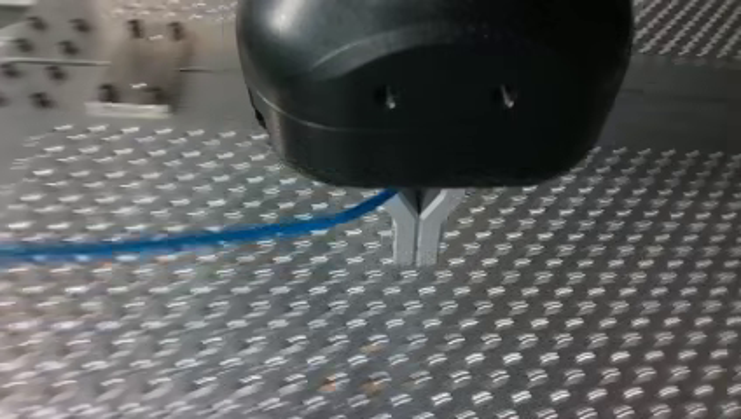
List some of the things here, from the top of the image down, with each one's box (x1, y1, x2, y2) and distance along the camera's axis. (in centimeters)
- black bolt: [128, 19, 143, 38]; 40.2 cm
- black bolt: [70, 19, 91, 33]; 40.5 cm
- metal bracket: [87, 19, 192, 119]; 36.9 cm
- black bolt: [168, 21, 185, 40]; 41.0 cm
- black bolt: [14, 38, 33, 52]; 37.9 cm
- black bolt: [58, 40, 79, 56]; 38.6 cm
- black bolt: [0, 63, 21, 79]; 36.3 cm
- black bolt: [45, 65, 66, 80]; 36.8 cm
- black bolt: [98, 84, 119, 103]; 35.3 cm
- black bolt: [147, 87, 166, 105]; 35.9 cm
- black bolt: [30, 93, 52, 108]; 34.9 cm

